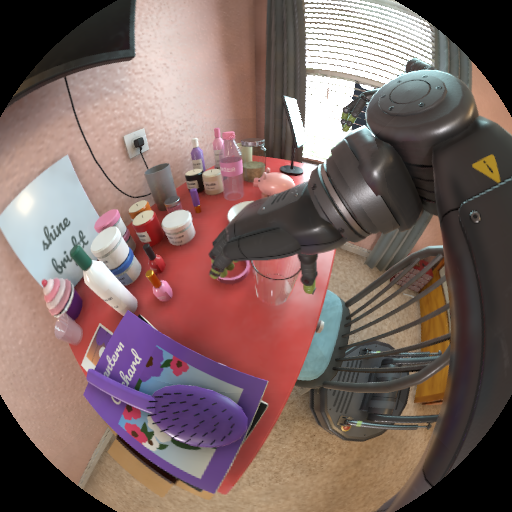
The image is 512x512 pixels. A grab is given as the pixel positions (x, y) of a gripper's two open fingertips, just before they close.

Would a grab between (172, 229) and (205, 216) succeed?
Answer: No

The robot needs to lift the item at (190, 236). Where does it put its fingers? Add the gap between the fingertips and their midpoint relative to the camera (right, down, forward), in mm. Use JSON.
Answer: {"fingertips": [[162, 237], [197, 222]], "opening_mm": 90, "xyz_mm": [-176, -61, 377]}

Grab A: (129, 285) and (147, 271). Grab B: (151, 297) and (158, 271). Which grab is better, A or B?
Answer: B

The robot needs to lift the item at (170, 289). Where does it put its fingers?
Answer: [[142, 290], [173, 277]]

